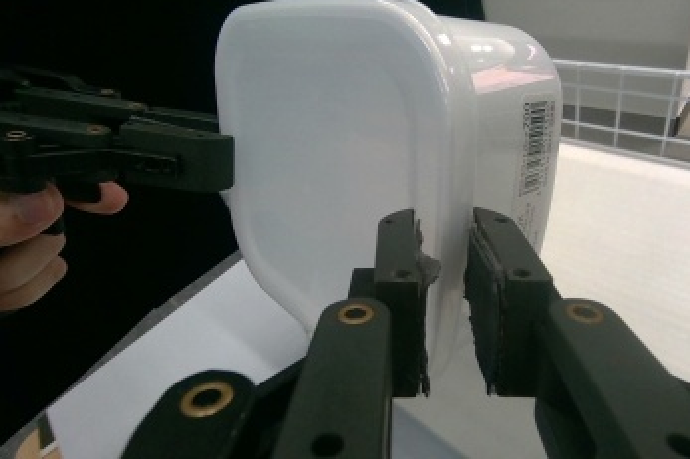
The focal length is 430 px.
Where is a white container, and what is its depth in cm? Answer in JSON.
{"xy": [368, 104], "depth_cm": 12.7}
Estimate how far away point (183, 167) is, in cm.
16.9
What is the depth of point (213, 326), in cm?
50.5
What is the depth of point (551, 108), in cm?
14.7
